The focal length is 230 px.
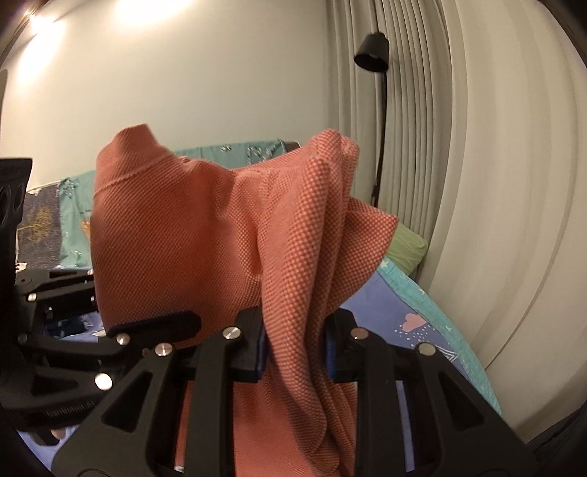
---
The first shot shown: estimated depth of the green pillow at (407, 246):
62.2 centimetres
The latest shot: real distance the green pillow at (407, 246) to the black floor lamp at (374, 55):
64.1 centimetres
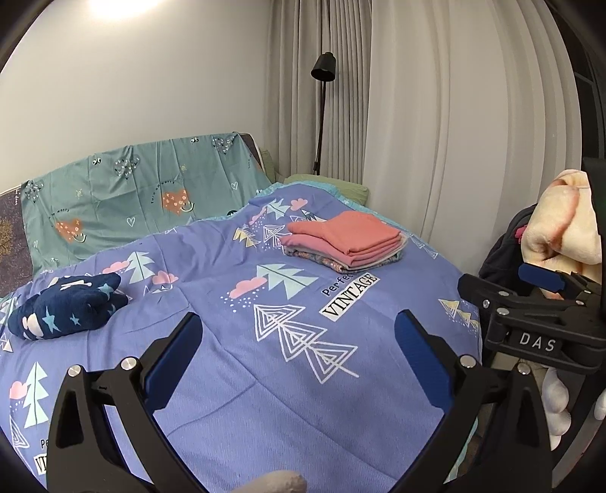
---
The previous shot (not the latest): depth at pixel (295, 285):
7.8 centimetres
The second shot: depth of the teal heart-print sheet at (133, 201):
88.9 centimetres
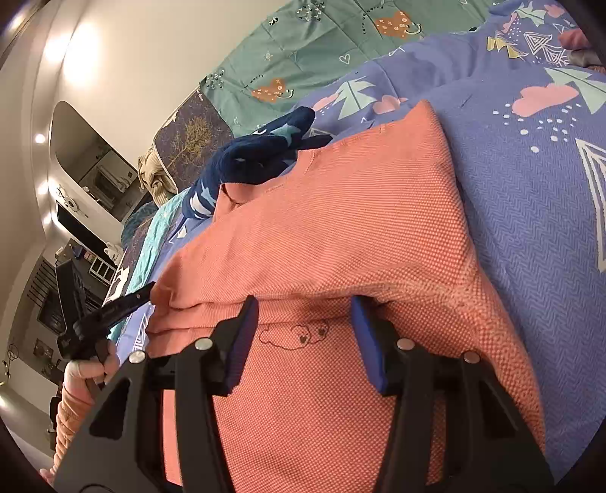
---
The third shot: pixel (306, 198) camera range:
18.5 centimetres
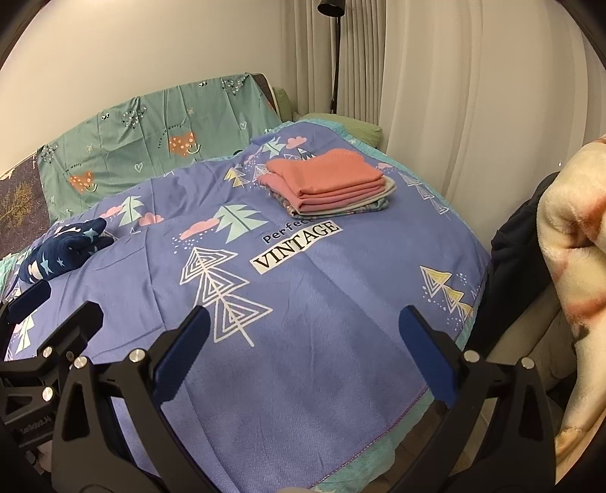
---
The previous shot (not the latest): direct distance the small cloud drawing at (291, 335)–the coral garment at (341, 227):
7.0 centimetres
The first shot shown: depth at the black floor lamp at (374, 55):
54.3 centimetres
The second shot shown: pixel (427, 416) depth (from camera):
21.0 centimetres
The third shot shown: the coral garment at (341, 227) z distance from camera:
13.6 centimetres
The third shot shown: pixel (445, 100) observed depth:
16.0 centimetres
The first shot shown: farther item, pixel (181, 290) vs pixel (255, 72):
pixel (255, 72)
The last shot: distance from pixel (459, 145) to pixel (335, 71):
81.3 centimetres
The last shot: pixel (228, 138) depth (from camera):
109.4 centimetres
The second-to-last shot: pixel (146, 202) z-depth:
267.1 centimetres
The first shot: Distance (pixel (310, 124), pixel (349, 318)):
138.6 centimetres
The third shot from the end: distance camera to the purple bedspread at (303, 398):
25.6 centimetres
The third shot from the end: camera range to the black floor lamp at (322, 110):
123.4 centimetres
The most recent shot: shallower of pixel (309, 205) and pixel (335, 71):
pixel (309, 205)
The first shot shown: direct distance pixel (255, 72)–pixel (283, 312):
139.4 centimetres
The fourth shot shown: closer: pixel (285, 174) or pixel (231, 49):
pixel (285, 174)
